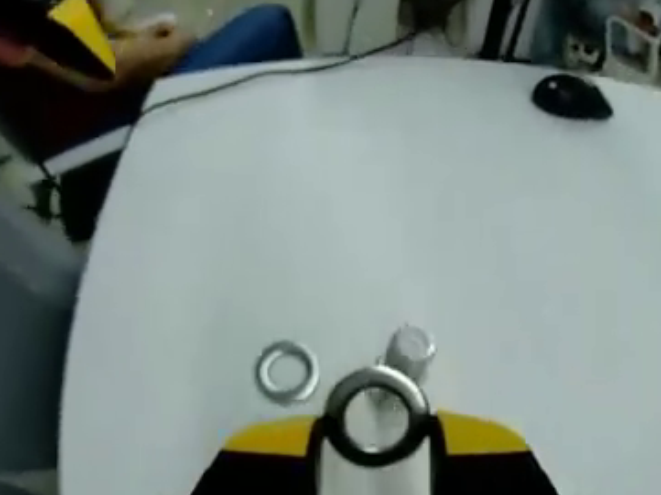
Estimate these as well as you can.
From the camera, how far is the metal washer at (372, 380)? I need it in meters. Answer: around 0.131 m
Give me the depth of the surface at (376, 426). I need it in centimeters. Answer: around 19.0 cm
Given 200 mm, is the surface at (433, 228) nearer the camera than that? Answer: no
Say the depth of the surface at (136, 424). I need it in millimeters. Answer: around 189 mm
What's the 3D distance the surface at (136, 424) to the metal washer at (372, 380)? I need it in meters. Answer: around 0.152 m
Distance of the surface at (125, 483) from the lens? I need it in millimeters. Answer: around 168 mm
